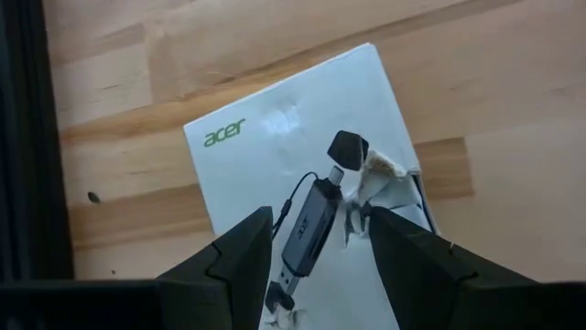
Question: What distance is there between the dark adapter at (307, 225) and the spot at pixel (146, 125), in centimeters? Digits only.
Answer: 11.3

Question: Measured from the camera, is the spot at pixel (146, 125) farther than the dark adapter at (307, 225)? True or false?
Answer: true

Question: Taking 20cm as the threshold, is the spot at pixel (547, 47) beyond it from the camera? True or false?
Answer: false

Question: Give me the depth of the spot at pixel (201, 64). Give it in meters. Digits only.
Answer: 0.164

